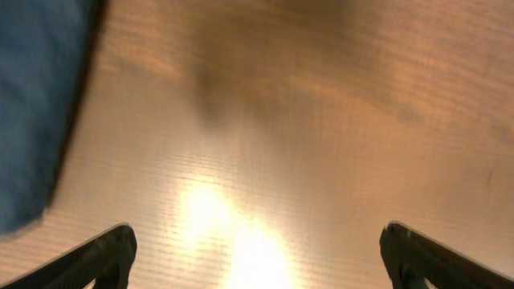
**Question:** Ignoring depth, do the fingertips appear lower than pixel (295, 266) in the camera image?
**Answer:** No.

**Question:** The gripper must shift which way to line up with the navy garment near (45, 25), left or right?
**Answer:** Left.

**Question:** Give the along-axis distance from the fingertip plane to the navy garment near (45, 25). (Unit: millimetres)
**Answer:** 97 millimetres.

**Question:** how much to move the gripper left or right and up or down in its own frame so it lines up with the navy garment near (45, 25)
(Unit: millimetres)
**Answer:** Left by 125 millimetres, up by 69 millimetres.

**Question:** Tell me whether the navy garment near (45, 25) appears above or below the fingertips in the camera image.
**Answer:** Above.

